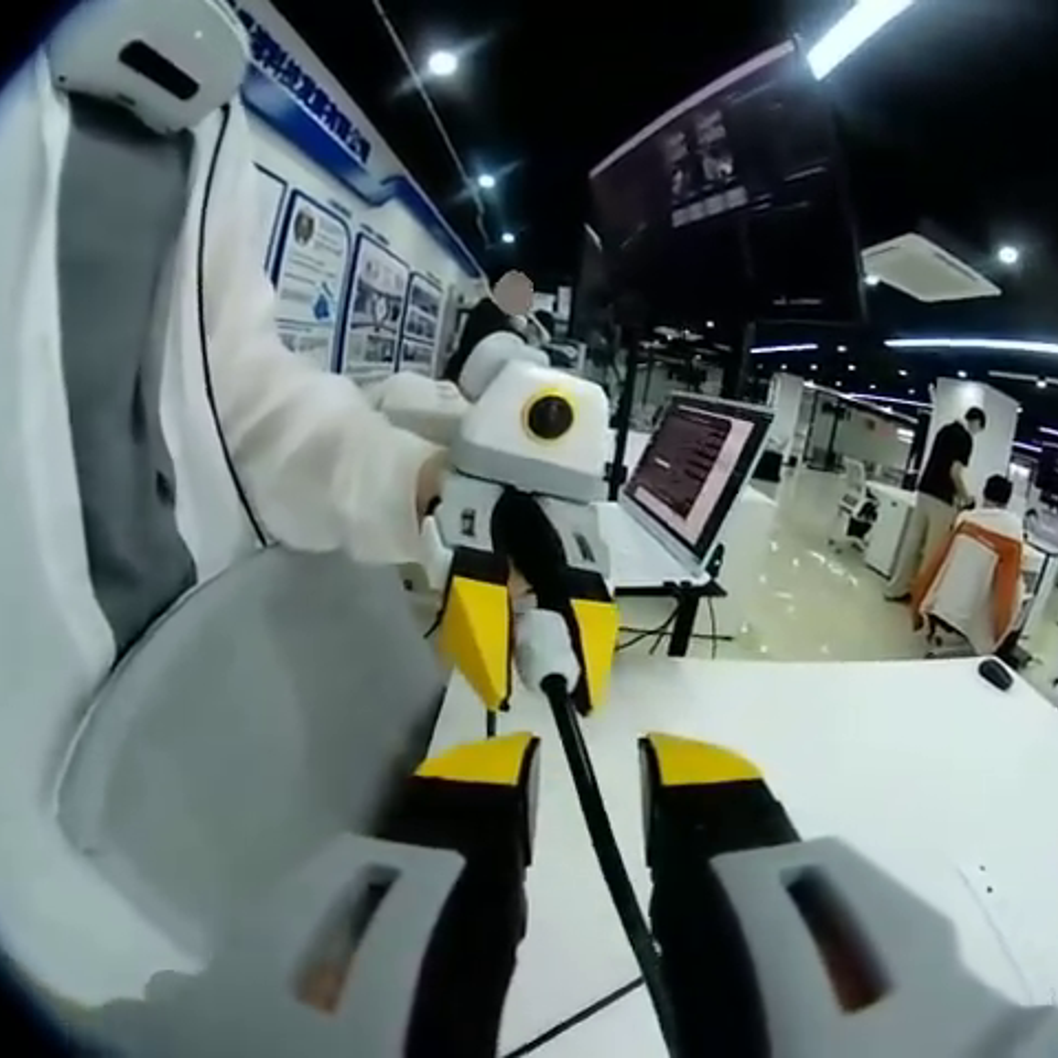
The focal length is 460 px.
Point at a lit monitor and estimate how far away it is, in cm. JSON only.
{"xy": [691, 468], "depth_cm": 70.6}
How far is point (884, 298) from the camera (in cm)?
370.0
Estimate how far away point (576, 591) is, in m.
0.19
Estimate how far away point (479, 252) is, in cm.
362.3
